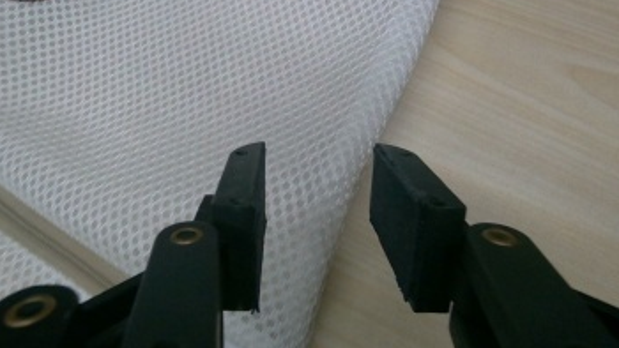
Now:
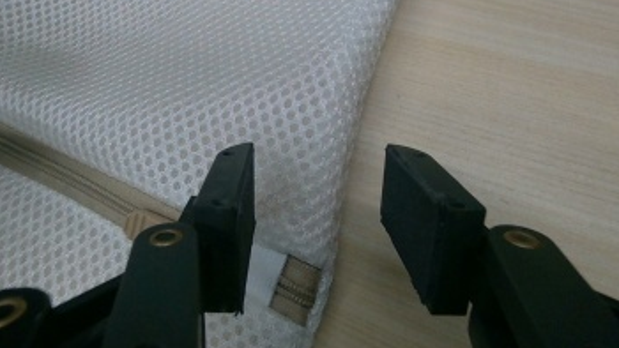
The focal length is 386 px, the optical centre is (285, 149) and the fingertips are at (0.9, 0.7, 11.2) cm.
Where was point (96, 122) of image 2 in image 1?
[97, 203]
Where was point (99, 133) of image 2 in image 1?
[100, 214]
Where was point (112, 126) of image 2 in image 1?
[113, 208]
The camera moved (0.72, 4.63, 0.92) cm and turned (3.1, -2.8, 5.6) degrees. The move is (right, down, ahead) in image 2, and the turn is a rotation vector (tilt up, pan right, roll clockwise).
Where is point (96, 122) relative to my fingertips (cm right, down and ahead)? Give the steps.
In image 1: (97, 203)
Lens distortion: small
With the camera's turn undone = (97, 203) rotated by (-3.1, 2.8, -5.6) degrees = (125, 240)
Shift in y = 240 - 122 = 118 px
Pixels from centre = 240 - 149 = 91 px
Depth = (focal length * move down - pixels from centre * move ahead) / shift = (386 * 4.63 - 91 * 0.92) / 118 = (1787.18 - 83.72) / 118 = 1703.46 / 118 = 14.4 cm
Right of the camera = (x - centre x) * depth / focal length = (96 - 285) * 14.4 / 386 = -7.1 cm
Down from the camera = (y - centre y) * depth / focal length = (122 - 149) * 14.4 / 386 = -1.0 cm
Offset = (right, down, depth) - fingertips = (-7.1, -1.0, 14.4) - (0.9, 0.7, 11.2) = (-8.0, -1.7, 3.2) cm
Between the fingers? no
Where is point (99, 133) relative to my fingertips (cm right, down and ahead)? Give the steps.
In image 1: (100, 214)
Lens distortion: small
With the camera's turn undone = (100, 214) rotated by (-3.1, 2.8, -5.6) degrees = (129, 251)
Shift in y = 251 - 133 = 118 px
Pixels from centre = 251 - 149 = 102 px
Depth = (focal length * move down - pixels from centre * move ahead) / shift = (386 * 4.63 - 102 * 0.92) / 118 = (1787.18 - 93.84) / 118 = 1693.34 / 118 = 14.4 cm
Right of the camera = (x - centre x) * depth / focal length = (99 - 285) * 14.4 / 386 = -6.9 cm
Down from the camera = (y - centre y) * depth / focal length = (133 - 149) * 14.4 / 386 = -0.6 cm
Offset = (right, down, depth) - fingertips = (-6.9, -0.6, 14.4) - (0.9, 0.7, 11.2) = (-7.8, -1.3, 3.2) cm
Between the fingers? no
